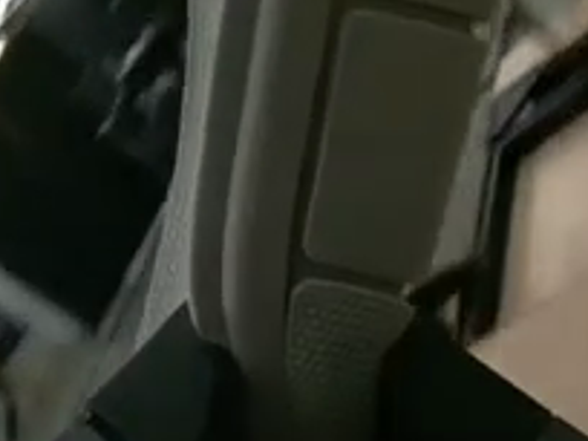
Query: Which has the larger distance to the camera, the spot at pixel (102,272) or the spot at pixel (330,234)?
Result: The spot at pixel (102,272).
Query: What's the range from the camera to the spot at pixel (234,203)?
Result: Approximately 8.6 cm.
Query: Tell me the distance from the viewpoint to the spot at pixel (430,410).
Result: Approximately 7.9 cm.
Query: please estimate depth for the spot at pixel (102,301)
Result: Approximately 469.3 cm.
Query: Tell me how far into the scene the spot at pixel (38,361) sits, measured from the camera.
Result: Approximately 465.8 cm.
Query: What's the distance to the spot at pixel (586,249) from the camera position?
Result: Approximately 59.9 cm.
